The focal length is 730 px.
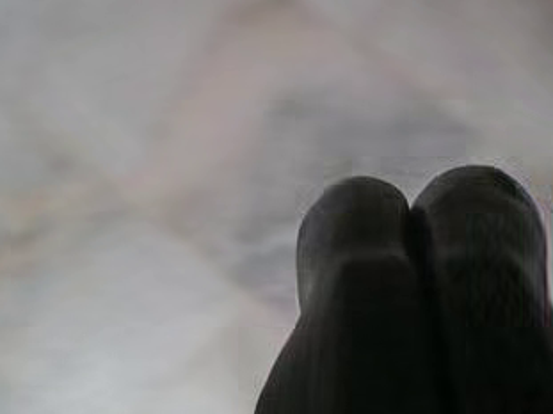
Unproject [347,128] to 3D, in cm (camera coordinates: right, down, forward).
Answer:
(6.4, -6.8, 64.5)

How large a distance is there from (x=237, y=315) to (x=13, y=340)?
228 millimetres

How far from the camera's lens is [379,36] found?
2.070ft

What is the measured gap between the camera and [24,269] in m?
0.741

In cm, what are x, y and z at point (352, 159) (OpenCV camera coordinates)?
(6.8, -4.2, 64.7)

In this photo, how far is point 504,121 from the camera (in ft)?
2.006

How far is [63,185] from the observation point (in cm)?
72.6

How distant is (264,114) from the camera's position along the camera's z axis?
26.09 inches

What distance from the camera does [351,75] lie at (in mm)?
639

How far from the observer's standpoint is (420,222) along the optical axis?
8.5 centimetres

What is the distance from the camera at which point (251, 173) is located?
0.671 metres

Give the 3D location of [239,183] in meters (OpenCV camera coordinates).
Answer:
(-0.032, -0.021, 0.675)

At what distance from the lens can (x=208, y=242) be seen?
2.260 ft

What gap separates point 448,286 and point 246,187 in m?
0.607
